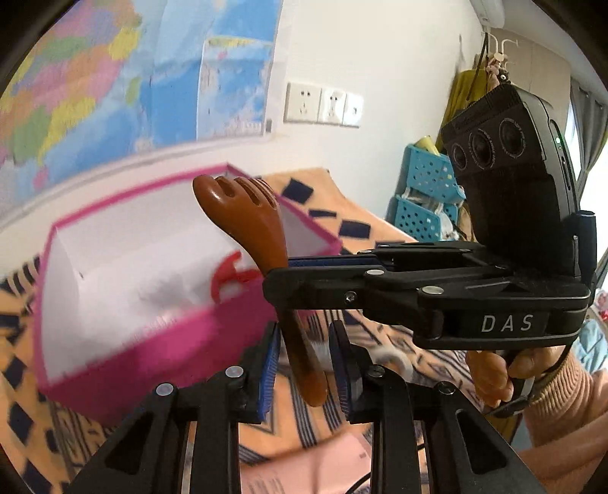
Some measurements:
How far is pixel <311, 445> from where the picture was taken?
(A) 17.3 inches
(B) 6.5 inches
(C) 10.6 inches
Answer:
(B) 6.5 inches
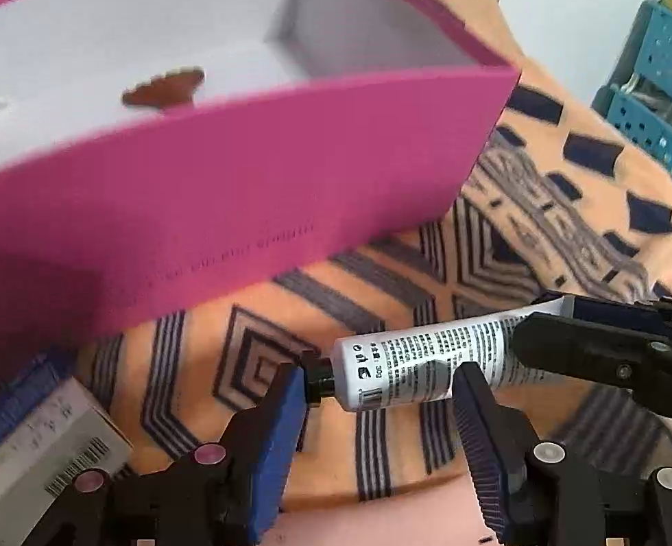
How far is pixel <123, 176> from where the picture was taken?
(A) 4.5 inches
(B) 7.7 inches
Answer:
(A) 4.5 inches
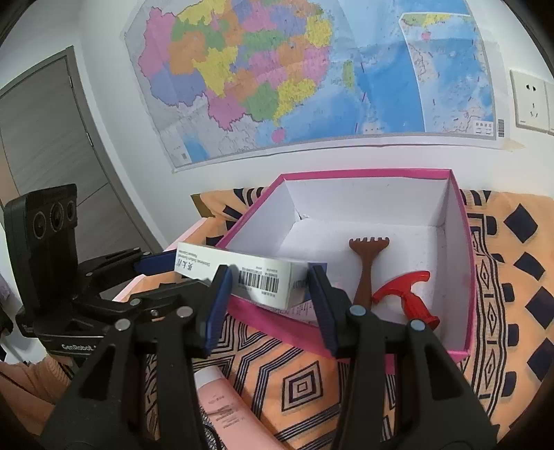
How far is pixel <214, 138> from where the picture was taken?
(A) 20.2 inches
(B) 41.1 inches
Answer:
(A) 20.2 inches
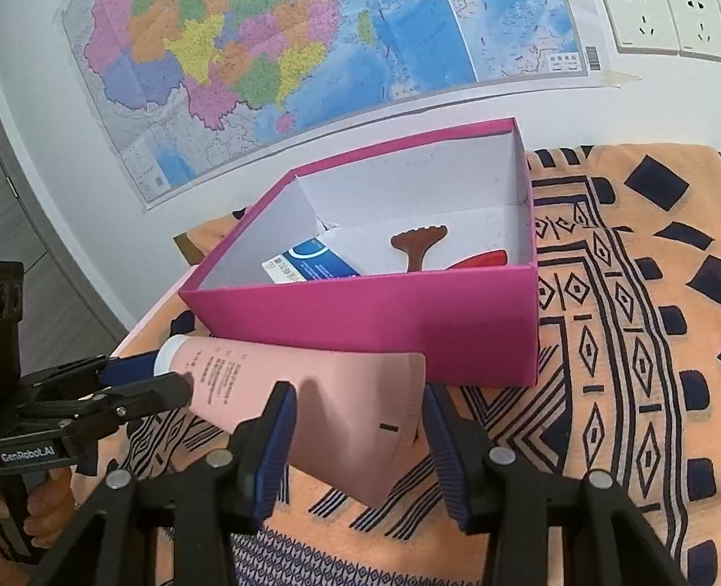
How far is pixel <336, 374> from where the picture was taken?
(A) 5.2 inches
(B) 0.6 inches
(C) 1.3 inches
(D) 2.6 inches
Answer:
(A) 5.2 inches
